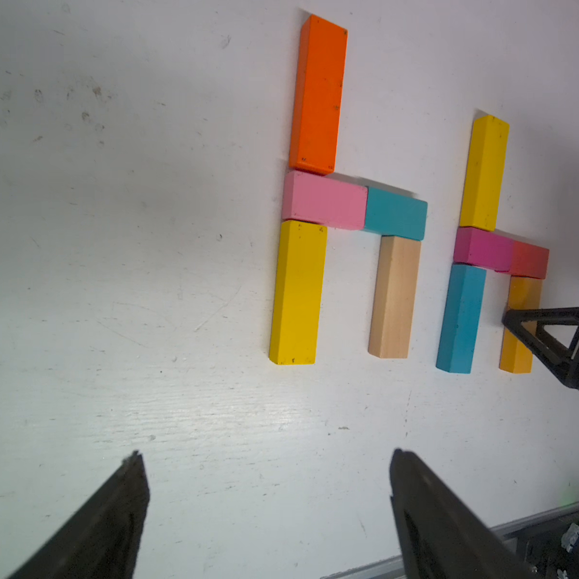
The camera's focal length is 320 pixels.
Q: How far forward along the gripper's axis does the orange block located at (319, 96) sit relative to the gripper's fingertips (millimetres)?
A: 176 mm.
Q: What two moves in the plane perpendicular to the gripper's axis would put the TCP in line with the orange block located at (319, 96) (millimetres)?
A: 28 mm right, 96 mm up.
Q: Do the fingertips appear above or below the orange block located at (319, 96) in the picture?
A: Below.
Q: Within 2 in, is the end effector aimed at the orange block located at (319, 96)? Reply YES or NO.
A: NO.
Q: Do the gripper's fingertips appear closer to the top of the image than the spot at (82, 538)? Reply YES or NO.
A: YES.
